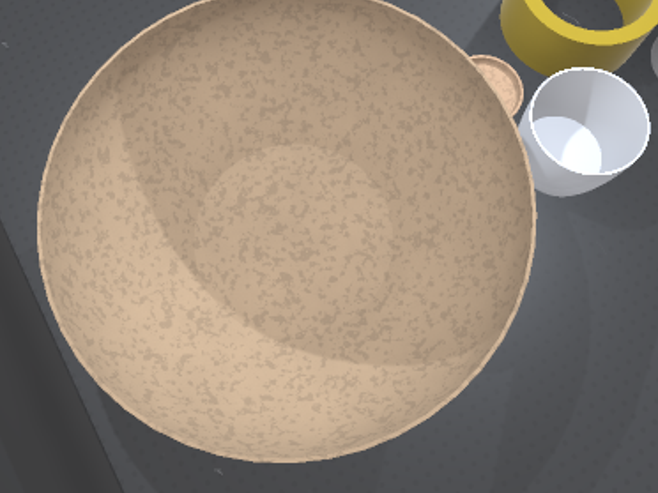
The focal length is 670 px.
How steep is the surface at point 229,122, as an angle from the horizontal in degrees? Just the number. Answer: 39
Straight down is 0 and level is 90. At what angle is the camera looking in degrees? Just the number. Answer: 14
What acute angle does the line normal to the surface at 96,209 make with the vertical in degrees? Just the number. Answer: 54
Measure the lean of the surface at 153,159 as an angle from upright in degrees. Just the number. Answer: 46
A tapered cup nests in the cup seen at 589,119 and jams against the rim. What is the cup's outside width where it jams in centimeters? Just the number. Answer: 6.5
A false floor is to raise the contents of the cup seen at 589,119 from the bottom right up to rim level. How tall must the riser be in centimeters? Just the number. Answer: 5.5
